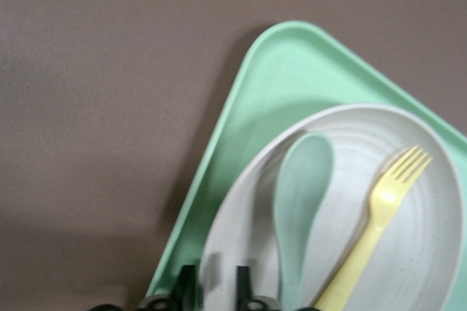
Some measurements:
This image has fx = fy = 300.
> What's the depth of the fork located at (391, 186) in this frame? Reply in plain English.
The image puts the fork located at (391, 186) at a depth of 7.6 inches.
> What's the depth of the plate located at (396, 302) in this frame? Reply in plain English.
The image puts the plate located at (396, 302) at a depth of 8.8 inches.
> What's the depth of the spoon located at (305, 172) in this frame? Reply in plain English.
The image puts the spoon located at (305, 172) at a depth of 6.1 inches.
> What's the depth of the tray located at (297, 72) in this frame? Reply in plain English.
The image puts the tray located at (297, 72) at a depth of 6.8 inches.
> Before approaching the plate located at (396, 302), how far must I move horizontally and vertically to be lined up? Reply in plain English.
Along its own axes, the gripper should go toward the plate located at (396, 302) by 5.2 inches to the right and 1.3 inches down.
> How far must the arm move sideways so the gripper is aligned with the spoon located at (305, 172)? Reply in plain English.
The left/right gap between the gripper fingers and the spoon located at (305, 172) measures 1.8 inches to the right.
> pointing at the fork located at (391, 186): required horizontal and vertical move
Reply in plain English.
The alignment correction needed for the fork located at (391, 186) in the tool frame is 4.4 inches to the right and 2.2 inches up.
